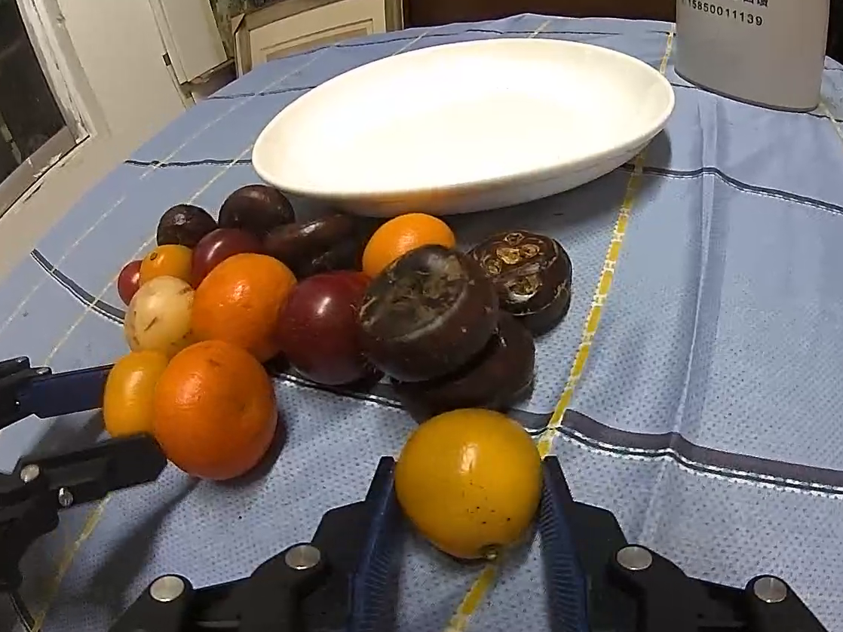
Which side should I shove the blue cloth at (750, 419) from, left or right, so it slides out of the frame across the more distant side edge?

right

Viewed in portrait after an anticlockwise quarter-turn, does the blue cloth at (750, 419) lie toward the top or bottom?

top

